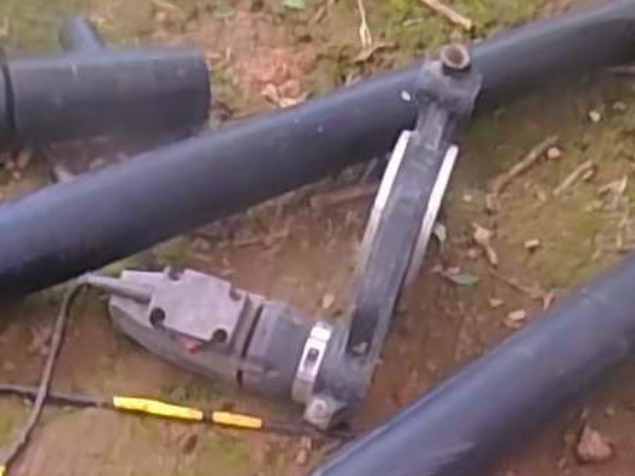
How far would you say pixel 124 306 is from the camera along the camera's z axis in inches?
30.63

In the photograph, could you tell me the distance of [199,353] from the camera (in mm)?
755

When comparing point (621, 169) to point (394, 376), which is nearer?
point (394, 376)

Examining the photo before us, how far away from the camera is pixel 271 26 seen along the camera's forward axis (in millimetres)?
1273

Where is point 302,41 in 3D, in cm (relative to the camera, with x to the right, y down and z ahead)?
(-2.1, -27.2, 125.6)

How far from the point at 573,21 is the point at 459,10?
0.180 meters

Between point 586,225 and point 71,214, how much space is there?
59.1 centimetres

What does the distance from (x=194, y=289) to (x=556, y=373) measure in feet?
1.016

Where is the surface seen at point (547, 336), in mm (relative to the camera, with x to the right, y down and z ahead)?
(199, 85, 788)

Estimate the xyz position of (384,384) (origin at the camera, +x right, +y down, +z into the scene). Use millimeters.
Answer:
(65, 141, 872)

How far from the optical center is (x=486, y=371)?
75.1cm

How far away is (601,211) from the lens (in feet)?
3.549

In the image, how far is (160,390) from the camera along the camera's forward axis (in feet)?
2.712

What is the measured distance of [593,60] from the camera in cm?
123.7

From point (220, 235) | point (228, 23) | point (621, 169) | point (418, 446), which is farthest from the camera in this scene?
point (228, 23)

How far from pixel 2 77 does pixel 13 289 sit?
0.891ft

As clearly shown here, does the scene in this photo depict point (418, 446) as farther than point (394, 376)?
No

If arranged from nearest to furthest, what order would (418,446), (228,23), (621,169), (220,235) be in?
(418,446)
(220,235)
(621,169)
(228,23)

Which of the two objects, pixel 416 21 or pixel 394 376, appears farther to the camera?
pixel 416 21

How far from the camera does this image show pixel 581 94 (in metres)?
1.225

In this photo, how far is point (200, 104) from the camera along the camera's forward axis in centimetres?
104.4

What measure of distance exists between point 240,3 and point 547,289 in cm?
62.2

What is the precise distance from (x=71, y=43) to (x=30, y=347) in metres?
0.423
